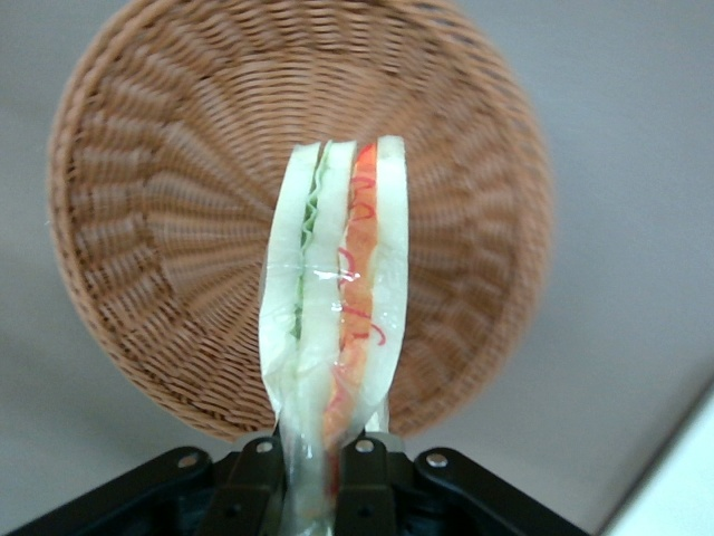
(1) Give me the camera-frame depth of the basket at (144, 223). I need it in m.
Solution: about 0.297m
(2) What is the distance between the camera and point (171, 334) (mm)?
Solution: about 302mm
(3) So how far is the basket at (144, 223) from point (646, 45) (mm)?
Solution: about 335mm
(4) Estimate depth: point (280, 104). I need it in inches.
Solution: about 10.6in
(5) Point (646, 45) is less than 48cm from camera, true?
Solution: yes
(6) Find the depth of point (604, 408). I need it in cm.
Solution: about 31.9cm
